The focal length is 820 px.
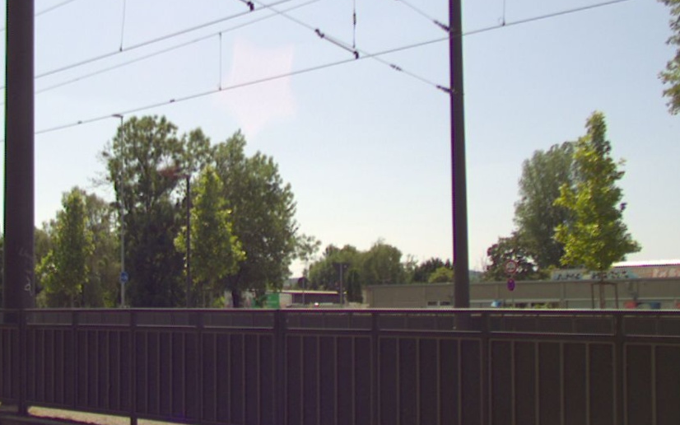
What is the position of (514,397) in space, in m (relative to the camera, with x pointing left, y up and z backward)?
(-0.95, -1.01, -4.84)

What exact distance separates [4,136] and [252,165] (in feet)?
189

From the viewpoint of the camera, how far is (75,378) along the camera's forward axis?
21.5 feet

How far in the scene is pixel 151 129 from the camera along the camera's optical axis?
63.5m

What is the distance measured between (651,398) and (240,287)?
230ft

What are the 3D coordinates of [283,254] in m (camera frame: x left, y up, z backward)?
(4.53, -3.29, -66.16)

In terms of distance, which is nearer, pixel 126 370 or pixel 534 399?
pixel 534 399

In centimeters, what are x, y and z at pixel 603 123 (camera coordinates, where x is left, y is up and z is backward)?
(-948, 312, -3381)

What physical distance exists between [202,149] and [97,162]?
888cm

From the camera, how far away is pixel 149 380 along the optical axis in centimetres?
620

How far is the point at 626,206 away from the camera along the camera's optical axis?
3251 cm

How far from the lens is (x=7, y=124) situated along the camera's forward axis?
7.84m

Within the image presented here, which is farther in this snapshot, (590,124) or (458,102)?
(590,124)

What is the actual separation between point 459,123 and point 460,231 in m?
2.18

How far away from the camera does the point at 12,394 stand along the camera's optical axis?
7.04m

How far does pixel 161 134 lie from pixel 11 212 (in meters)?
57.2

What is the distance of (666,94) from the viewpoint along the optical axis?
2820 cm

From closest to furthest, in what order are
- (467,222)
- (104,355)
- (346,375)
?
1. (346,375)
2. (104,355)
3. (467,222)

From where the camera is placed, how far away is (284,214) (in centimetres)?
6891

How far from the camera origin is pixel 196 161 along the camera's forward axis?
209 feet

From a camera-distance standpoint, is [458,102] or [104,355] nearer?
[104,355]

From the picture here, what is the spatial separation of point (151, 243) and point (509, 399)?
184 feet

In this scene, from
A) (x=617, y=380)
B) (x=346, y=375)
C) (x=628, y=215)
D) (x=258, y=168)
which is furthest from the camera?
(x=258, y=168)
